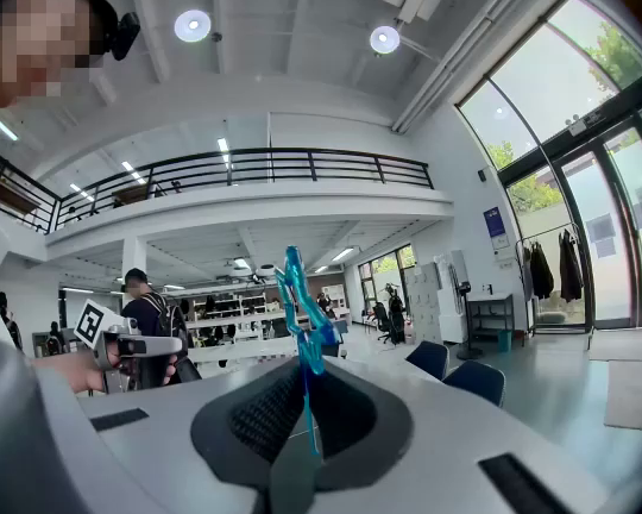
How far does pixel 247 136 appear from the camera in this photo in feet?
14.587

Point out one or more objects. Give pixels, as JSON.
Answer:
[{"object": "thin translucent blue star stick", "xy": [302, 311]}]

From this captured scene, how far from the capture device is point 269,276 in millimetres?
2227

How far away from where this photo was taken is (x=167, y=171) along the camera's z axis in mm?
2239

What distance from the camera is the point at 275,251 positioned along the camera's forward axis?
4610 mm

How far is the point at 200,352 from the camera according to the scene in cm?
197.3

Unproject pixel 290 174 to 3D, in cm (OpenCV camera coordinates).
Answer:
(-48.8, -138.0, 281.8)

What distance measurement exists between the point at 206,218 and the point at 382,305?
465.5cm

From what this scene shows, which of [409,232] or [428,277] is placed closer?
[428,277]

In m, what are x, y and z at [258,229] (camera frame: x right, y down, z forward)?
(-1.146, -0.524, 3.171)

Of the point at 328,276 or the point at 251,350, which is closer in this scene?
the point at 251,350

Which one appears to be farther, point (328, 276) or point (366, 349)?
point (328, 276)

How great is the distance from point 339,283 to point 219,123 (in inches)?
247.75

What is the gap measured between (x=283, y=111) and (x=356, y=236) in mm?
3402

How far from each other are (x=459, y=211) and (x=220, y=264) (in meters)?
5.964

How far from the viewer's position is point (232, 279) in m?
2.101

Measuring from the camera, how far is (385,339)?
476.7cm

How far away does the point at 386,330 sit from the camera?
4.686m
